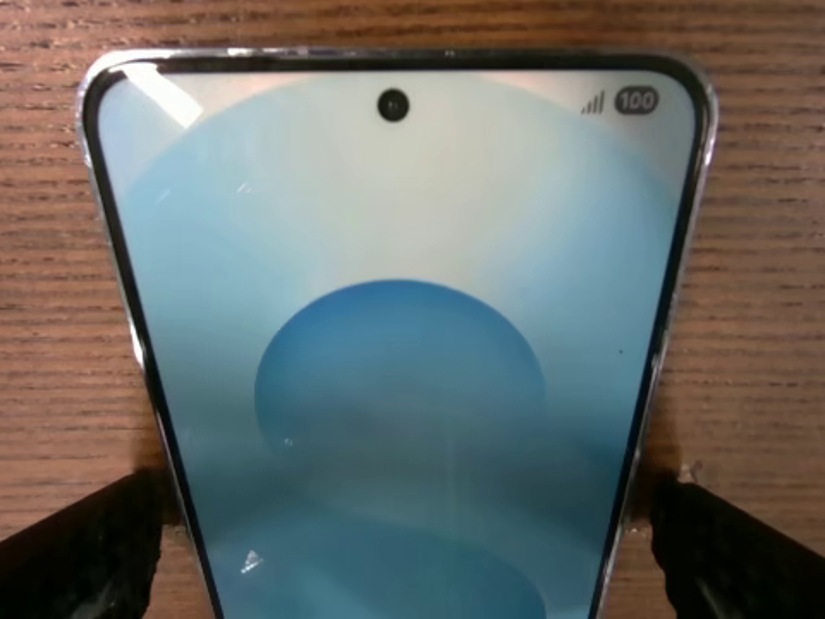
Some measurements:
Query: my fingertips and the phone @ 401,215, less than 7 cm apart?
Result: Yep
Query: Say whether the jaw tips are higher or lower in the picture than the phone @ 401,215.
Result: Lower
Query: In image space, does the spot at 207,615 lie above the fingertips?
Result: Nope
